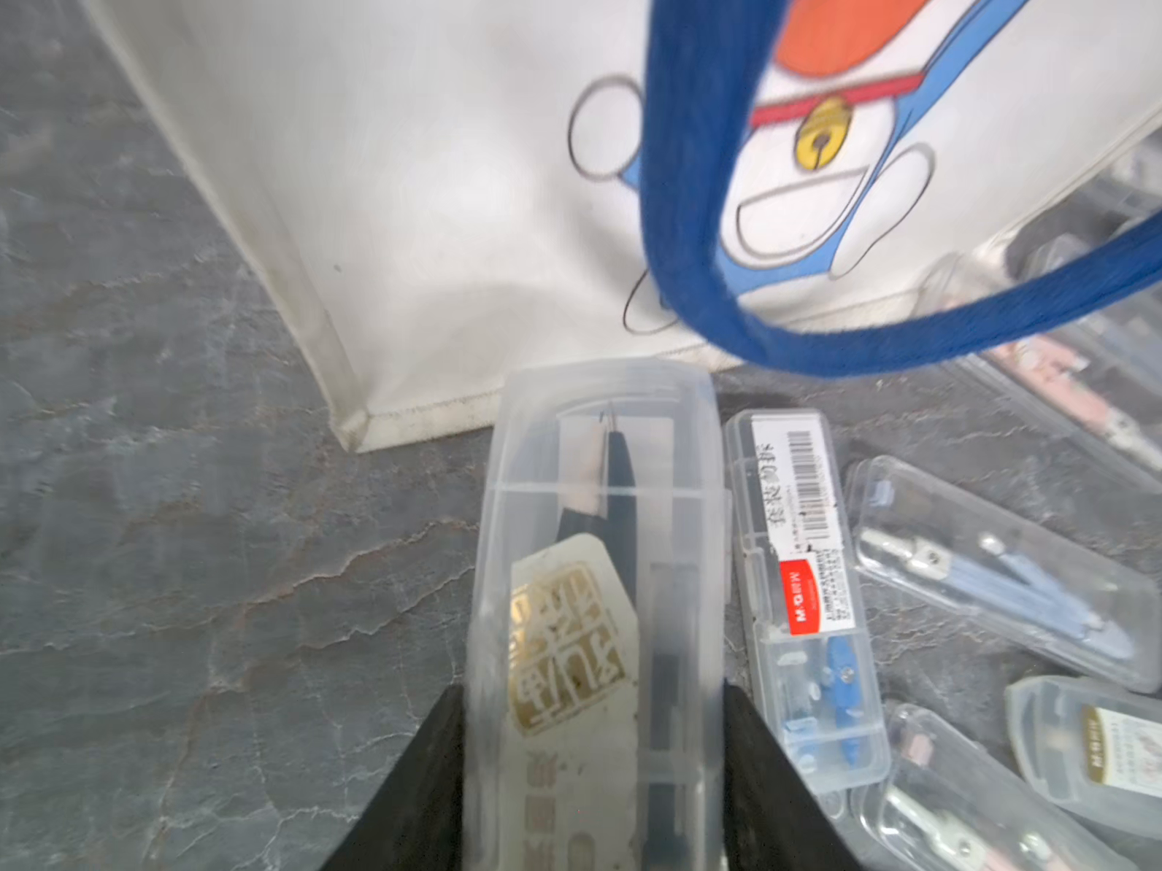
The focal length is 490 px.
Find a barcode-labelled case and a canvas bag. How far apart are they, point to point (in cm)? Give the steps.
Barcode-labelled case: pixel (801, 599), depth ≈ 17.6 cm
Canvas bag: pixel (421, 153), depth ≈ 10.2 cm
Gap in the image plane ≈ 15.7 cm
Depth gap = 17.6 - 10.2 = 7.4 cm
Straight-line distance = sqrt(gap in the image plane^2 + depth gap^2) = sqrt(15.7^2 + 7.4^2) = 17.4 cm
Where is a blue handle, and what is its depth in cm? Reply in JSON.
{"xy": [708, 38], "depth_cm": 5.6}
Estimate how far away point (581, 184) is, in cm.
12.5
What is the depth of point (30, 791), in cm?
13.8
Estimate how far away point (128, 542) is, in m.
0.156
